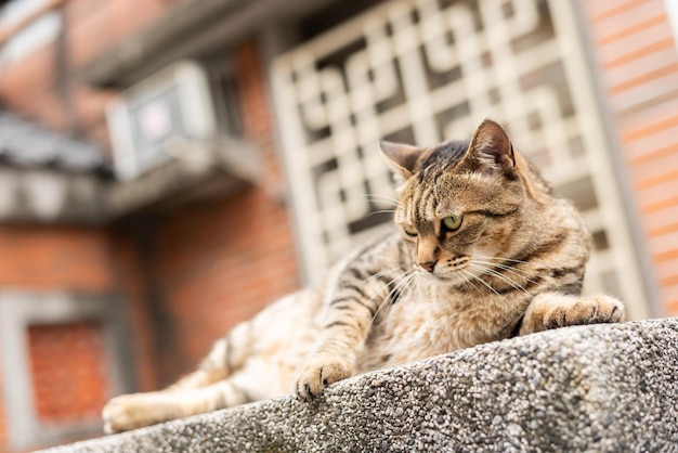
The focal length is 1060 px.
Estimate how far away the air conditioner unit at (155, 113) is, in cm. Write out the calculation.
Opposite edges: (111, 145), (210, 89)
Physical size ≈ 21.9 cm
Size in pixels = sqrt((210 - 111)^2 + (145 - 89)^2) = 114 px
Distance = focal length * physical size / size in pixels = 1060 * 21.9 / 114 = 203.6 cm
